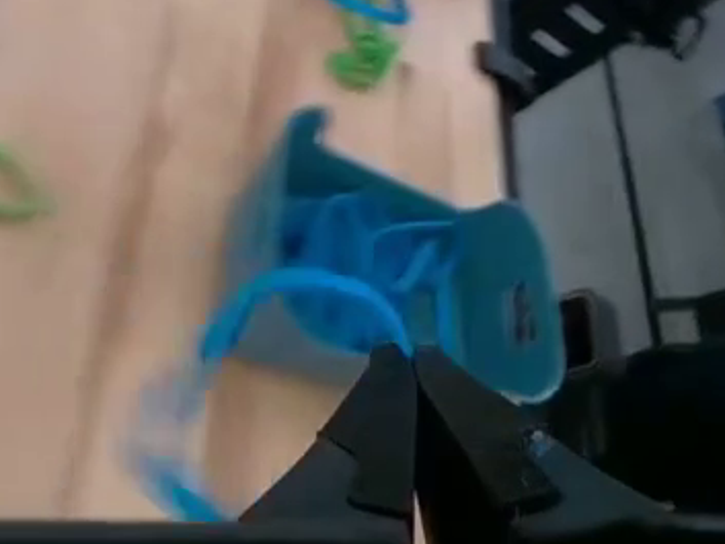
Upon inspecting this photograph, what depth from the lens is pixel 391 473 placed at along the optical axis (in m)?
0.07

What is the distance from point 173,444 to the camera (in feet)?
0.80

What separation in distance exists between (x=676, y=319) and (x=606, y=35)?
1.78m

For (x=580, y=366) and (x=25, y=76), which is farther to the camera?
(x=580, y=366)

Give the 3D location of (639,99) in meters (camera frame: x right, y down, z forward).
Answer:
(1.145, -0.714, 2.779)

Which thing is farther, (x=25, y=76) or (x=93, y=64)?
(x=93, y=64)

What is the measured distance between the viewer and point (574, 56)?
718 millimetres

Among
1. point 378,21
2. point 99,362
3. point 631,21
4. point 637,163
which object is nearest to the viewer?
point 99,362

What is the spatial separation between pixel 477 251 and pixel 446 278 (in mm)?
23

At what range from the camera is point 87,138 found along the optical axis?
0.26 metres

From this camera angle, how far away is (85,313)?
9.45 inches

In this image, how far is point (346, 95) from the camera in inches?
14.74

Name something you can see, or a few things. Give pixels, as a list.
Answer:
- blue rubber band (294, 298)

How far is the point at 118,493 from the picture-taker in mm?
225

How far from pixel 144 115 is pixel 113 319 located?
0.09 metres

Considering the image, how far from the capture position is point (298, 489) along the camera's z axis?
0.06m

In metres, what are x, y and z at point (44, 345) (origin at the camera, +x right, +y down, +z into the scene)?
(-0.110, 0.026, 0.227)

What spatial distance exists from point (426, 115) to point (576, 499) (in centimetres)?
37.3
